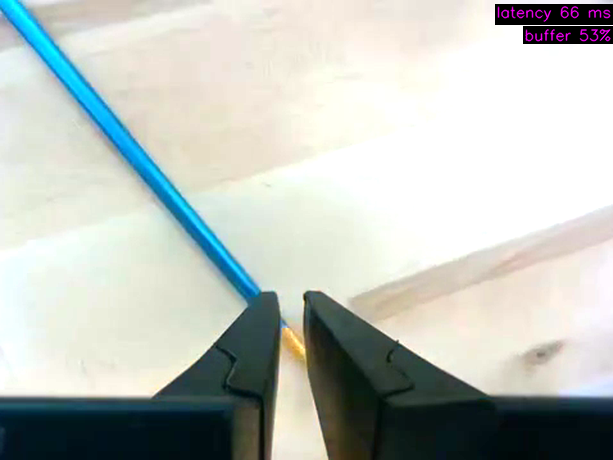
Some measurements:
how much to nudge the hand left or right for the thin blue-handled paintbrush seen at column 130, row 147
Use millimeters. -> Left 41 mm
